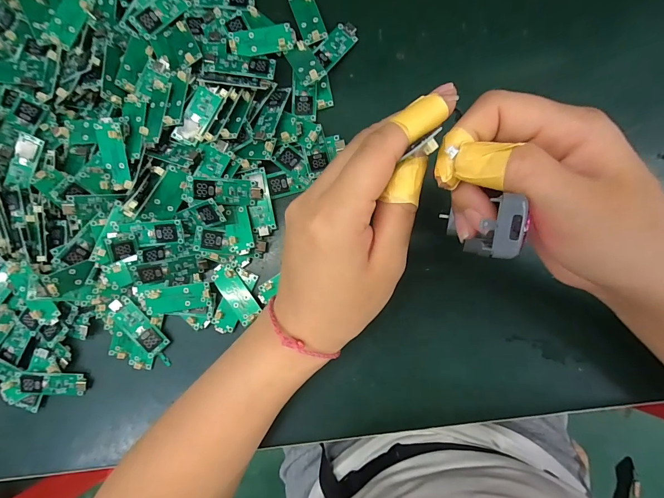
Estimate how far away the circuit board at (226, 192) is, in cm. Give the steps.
Opposite edges: (183, 189), (261, 194)
Physical size ~ 5.8 cm
Size in the image = sqrt((261 - 183)**2 + (194 - 189)**2) = 78 px
Focal length ~ 340 px
Depth = focal length * physical size / size in the image = 340 * 5.8 / 78 = 25.3 cm
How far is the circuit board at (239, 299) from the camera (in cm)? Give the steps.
Opposite edges: (217, 267), (253, 320)
Physical size ~ 5.0 cm
Size in the image = sqrt((253 - 217)**2 + (320 - 267)**2) = 64 px
Depth = focal length * physical size / size in the image = 340 * 5.0 / 64 = 26.6 cm
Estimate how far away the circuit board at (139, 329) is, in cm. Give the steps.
Opposite edges: (112, 302), (161, 351)
Physical size ~ 5.4 cm
Size in the image = sqrt((161 - 112)**2 + (351 - 302)**2) = 69 px
Depth = focal length * physical size / size in the image = 340 * 5.4 / 69 = 26.6 cm
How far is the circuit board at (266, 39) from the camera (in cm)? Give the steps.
Opposite edges: (230, 47), (295, 35)
Physical size ~ 5.1 cm
Size in the image = sqrt((295 - 230)**2 + (47 - 35)**2) = 66 px
Depth = focal length * physical size / size in the image = 340 * 5.1 / 66 = 26.3 cm
